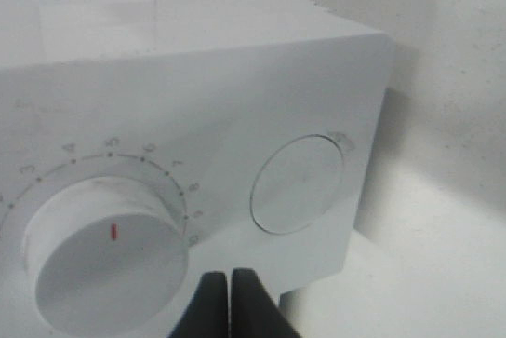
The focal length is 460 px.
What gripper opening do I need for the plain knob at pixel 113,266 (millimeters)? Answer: Roughly 33 millimeters.
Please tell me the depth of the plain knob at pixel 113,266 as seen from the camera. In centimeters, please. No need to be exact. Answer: Roughly 10 centimeters from the viewpoint.
